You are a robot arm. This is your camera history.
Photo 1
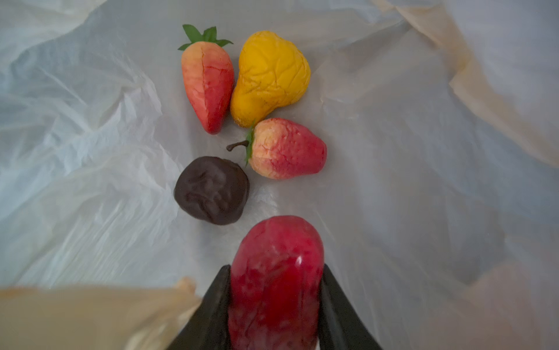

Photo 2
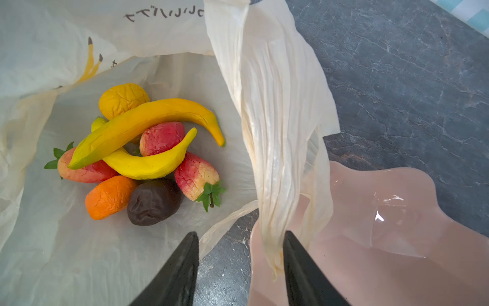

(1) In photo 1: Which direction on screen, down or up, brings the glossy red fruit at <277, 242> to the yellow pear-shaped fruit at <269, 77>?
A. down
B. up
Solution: B
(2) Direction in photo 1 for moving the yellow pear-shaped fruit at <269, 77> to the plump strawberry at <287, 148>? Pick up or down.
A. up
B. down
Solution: B
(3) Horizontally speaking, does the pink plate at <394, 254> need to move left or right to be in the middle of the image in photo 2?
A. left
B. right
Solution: A
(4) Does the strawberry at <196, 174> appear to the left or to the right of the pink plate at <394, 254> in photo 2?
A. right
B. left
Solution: B
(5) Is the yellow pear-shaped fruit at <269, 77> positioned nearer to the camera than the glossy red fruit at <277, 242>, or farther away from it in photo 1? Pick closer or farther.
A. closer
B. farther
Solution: B
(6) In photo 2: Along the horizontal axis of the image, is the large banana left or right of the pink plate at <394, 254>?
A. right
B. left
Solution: B
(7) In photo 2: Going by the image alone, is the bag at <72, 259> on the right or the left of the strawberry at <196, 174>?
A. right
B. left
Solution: B
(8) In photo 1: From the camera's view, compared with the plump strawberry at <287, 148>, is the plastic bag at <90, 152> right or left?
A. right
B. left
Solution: B
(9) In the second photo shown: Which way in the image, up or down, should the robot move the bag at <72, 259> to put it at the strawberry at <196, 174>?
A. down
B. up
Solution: B
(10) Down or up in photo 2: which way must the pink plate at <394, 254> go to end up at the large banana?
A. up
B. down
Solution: A
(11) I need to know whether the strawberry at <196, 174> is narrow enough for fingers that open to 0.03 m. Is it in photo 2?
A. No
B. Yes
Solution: A
